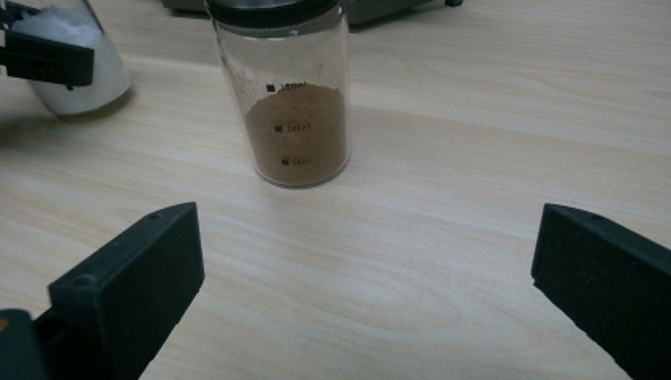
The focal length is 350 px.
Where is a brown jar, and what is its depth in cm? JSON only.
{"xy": [296, 119], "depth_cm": 16.5}
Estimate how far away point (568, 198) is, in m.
0.19
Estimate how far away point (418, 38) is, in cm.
32.1
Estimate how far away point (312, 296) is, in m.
0.16
